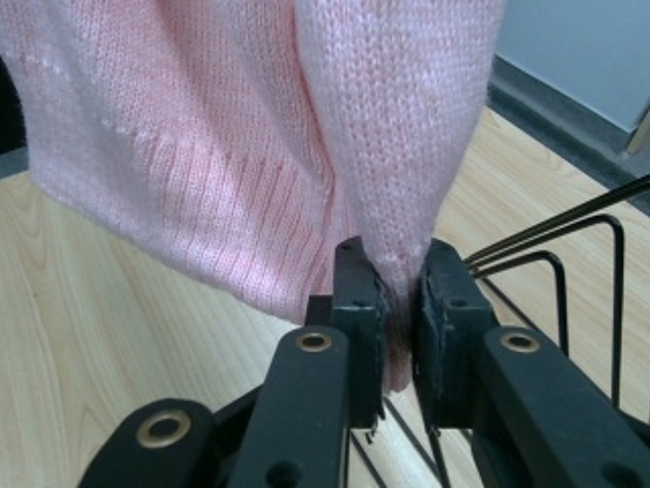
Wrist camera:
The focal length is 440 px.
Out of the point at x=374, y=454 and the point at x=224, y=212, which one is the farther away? The point at x=374, y=454.
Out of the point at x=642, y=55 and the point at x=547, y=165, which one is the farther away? The point at x=642, y=55.
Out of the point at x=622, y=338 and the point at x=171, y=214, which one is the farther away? The point at x=622, y=338.
